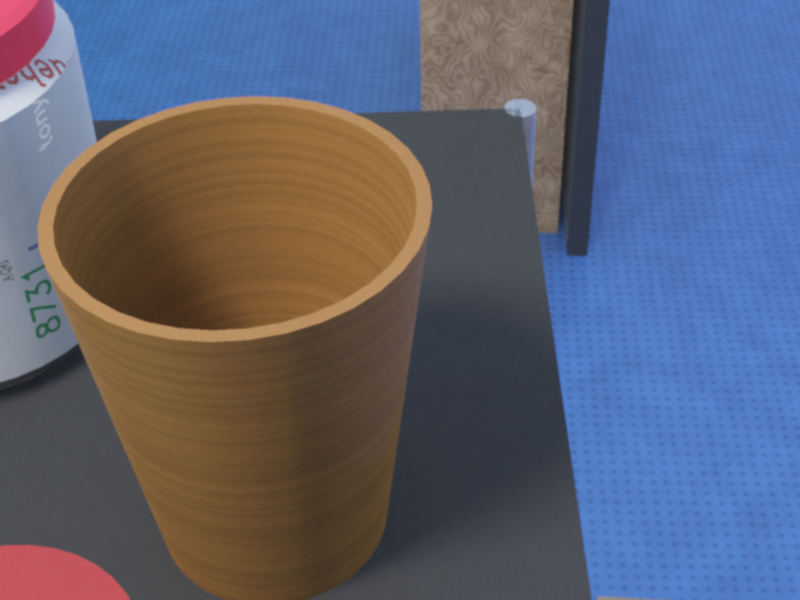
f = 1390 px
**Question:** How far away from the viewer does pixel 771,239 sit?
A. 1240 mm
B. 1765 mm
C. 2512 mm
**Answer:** C

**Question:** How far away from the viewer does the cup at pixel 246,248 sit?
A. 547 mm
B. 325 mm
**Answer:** B

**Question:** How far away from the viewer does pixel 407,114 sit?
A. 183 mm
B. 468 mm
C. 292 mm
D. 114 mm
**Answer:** B

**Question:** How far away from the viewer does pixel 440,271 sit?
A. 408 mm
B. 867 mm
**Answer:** A

